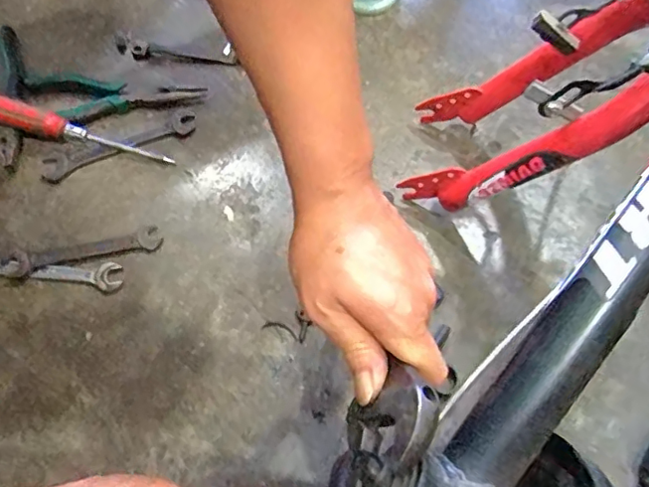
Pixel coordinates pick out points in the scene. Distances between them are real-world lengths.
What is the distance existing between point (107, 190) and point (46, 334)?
5.95 inches

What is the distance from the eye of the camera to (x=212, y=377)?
0.479m

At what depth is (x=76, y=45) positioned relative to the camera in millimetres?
633

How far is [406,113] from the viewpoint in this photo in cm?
60.5

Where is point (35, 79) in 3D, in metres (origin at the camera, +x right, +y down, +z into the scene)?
(-0.318, -0.181, 0.601)

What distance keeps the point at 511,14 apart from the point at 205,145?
386mm

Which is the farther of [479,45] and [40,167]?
[479,45]

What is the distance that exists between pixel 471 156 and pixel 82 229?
39.2cm

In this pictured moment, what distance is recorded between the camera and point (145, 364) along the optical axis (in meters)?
0.483

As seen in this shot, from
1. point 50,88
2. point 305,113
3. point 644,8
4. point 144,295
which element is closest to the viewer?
point 305,113

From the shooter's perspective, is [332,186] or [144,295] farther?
[144,295]

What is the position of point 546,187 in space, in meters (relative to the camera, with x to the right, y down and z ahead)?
(0.214, -0.054, 0.558)

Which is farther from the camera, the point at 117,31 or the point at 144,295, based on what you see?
the point at 117,31

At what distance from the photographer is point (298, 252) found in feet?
1.096

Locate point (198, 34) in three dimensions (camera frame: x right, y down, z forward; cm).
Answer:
(-14.5, -24.1, 64.0)

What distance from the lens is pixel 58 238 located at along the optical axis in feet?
1.735

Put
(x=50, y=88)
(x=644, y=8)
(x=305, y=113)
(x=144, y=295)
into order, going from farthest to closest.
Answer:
1. (x=50, y=88)
2. (x=144, y=295)
3. (x=644, y=8)
4. (x=305, y=113)

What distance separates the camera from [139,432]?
459mm

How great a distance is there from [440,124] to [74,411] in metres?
0.448

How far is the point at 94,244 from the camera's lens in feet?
1.719

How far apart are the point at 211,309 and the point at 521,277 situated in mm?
284

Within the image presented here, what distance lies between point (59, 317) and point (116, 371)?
3.04 inches

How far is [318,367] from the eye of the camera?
1.589ft
